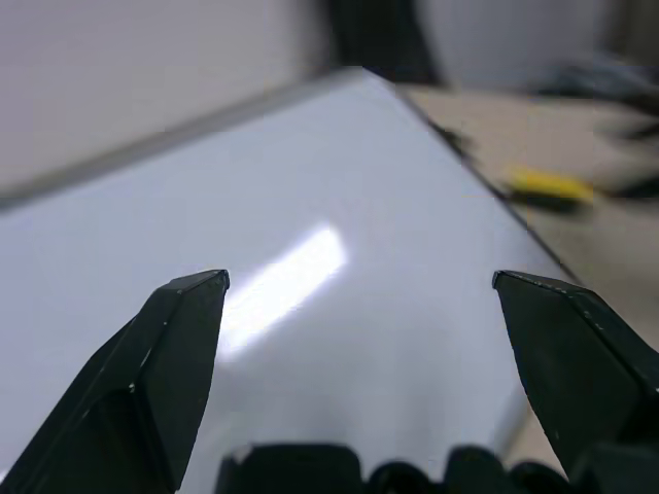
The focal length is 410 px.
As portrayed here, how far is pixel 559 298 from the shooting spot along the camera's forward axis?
0.077 metres

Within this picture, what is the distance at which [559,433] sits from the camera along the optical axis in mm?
76

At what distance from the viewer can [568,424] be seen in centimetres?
7.4

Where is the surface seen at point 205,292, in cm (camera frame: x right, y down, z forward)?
(-2.6, 0.9, 8.6)

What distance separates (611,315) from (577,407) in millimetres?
17

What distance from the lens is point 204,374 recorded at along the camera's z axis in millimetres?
86

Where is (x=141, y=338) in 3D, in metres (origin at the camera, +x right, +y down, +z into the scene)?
(-0.031, 0.014, 0.066)

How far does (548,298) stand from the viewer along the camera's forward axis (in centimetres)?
8.1

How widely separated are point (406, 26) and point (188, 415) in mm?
938

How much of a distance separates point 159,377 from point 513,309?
78 mm

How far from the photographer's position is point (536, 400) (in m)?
0.084

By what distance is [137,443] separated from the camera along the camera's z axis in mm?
63

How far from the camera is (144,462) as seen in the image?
0.064 meters

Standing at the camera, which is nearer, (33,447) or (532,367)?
(33,447)

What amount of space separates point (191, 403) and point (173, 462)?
11mm

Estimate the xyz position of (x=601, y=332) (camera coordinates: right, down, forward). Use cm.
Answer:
(4.5, 1.4, 6.7)

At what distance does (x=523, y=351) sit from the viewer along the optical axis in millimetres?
90

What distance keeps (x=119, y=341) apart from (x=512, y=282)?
0.275 feet

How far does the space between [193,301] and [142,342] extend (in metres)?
0.015
